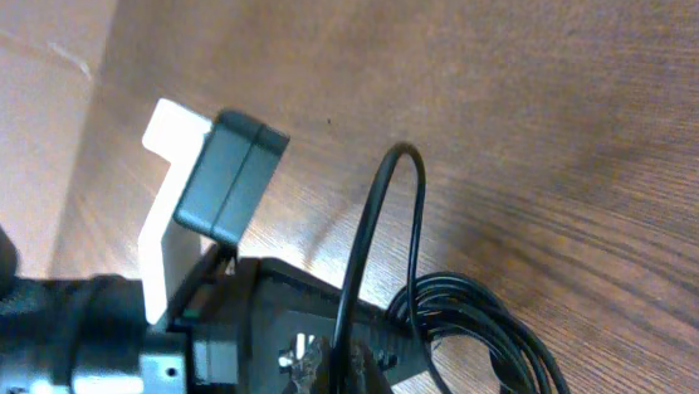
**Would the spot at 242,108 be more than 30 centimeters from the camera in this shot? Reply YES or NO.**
YES.

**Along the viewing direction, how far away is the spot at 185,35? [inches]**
Approx. 19.6 inches.

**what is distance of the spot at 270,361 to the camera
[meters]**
Approx. 0.148 meters.

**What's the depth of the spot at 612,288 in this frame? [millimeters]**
Approx. 173 millimeters.

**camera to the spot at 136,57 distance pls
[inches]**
Approx. 23.7 inches.

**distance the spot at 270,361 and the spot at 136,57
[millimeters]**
Approx. 598 millimeters.

